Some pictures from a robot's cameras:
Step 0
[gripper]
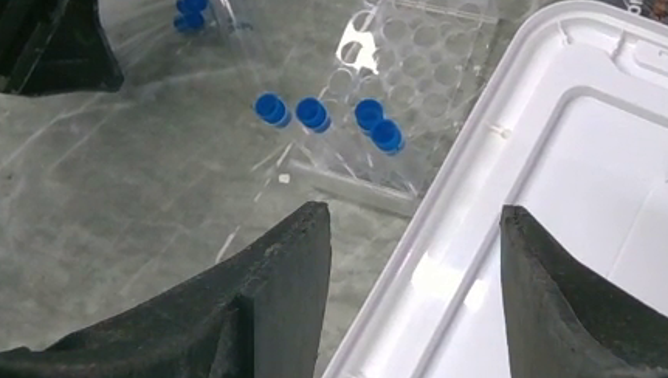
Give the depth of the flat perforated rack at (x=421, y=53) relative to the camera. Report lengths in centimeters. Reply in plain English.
The distance between the lens and the flat perforated rack at (x=421, y=53) is 39.8 cm.
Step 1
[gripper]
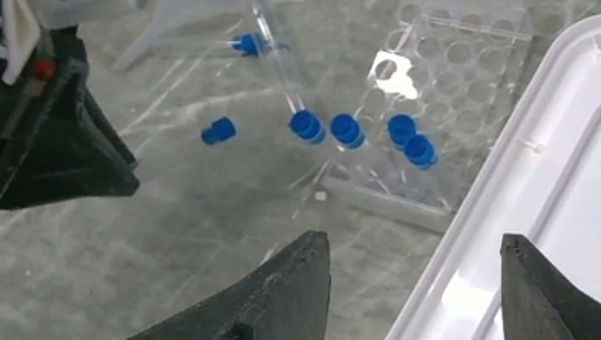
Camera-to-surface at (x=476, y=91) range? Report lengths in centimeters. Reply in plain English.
The surface at (x=476, y=91) sits 38.3 cm from the camera.
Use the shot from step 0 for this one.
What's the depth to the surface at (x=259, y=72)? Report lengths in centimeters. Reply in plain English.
The camera is separated from the surface at (x=259, y=72) by 43.5 cm.
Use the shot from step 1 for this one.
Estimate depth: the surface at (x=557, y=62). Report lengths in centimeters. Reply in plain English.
From where the picture was taken, the surface at (x=557, y=62) is about 31.4 cm away.
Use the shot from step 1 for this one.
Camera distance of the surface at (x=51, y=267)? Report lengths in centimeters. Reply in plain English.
Relative to the camera, the surface at (x=51, y=267) sits at a depth of 47.4 cm.
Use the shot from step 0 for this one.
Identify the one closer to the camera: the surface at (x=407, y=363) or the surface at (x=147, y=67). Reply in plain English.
Between the surface at (x=407, y=363) and the surface at (x=147, y=67), the one more in the foreground is the surface at (x=407, y=363).
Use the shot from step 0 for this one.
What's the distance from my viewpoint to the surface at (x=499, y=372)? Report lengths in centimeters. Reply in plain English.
The z-distance from the camera to the surface at (x=499, y=372) is 29.8 cm.
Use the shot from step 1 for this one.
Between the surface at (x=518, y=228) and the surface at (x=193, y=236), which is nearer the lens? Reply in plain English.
In the comparison between the surface at (x=193, y=236) and the surface at (x=518, y=228), the closer to the camera is the surface at (x=518, y=228).
